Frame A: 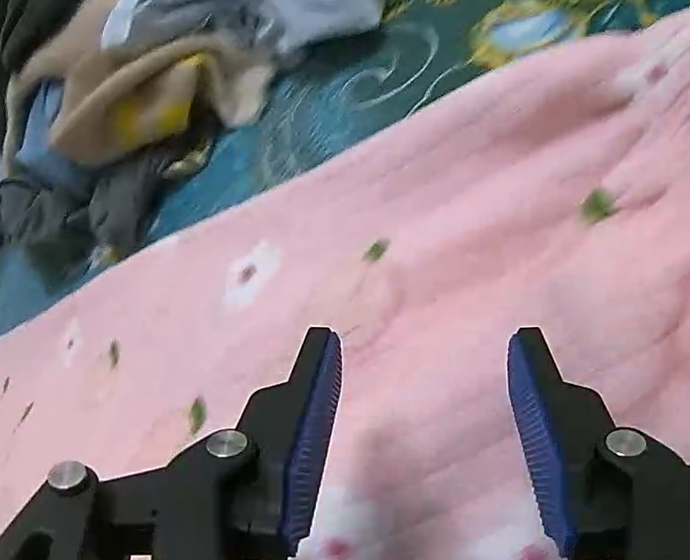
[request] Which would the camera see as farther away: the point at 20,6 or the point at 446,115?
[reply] The point at 20,6
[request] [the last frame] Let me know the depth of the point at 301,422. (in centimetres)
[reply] 9.4 centimeters
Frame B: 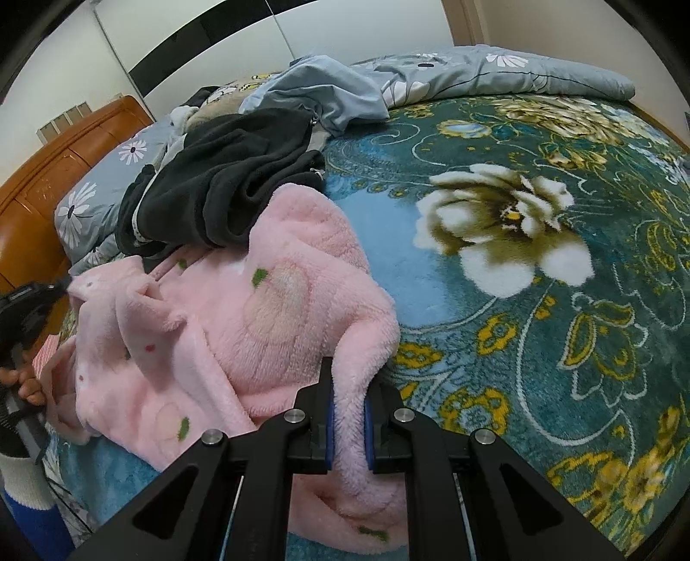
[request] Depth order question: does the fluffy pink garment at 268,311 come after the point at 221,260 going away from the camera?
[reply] No
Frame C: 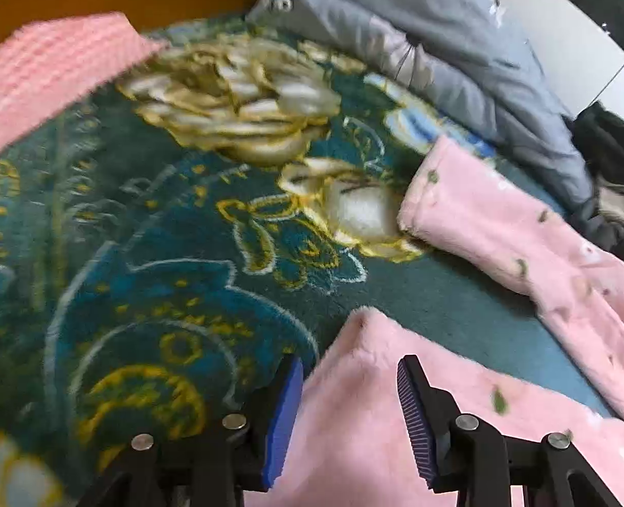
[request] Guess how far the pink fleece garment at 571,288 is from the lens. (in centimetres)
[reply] 20.1 centimeters
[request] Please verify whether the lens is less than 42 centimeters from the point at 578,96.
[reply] No
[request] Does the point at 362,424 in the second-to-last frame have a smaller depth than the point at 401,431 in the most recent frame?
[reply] Yes
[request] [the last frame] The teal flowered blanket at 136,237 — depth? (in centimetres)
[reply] 14.4 centimeters
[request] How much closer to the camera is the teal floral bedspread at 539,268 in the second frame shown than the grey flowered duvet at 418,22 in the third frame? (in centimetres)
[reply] 18.0 centimeters
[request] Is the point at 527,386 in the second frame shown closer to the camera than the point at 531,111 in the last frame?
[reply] Yes
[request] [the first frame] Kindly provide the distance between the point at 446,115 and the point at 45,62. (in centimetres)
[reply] 40.7 centimeters
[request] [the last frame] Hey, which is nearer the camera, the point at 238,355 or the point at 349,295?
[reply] The point at 238,355
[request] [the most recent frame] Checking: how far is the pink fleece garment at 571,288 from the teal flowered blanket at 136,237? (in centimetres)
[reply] 31.9 centimeters
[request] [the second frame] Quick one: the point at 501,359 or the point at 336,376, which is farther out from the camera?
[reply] The point at 501,359
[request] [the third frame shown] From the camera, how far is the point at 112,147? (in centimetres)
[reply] 16.9 centimeters
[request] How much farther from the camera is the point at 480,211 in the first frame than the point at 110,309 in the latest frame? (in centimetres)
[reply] 6.1 centimeters
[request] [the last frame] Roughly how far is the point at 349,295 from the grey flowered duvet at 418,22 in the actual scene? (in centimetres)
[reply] 38.7 centimeters
